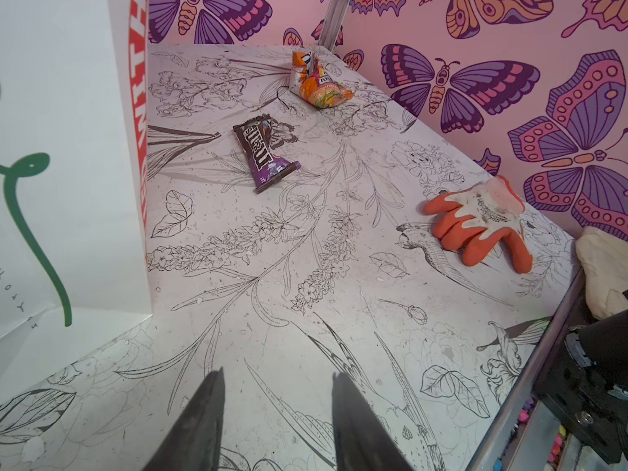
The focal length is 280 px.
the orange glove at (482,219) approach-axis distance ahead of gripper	0.307 metres.
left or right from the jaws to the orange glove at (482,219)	Right.
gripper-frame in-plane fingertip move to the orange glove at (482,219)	Right 0.294 metres, down 0.087 metres.
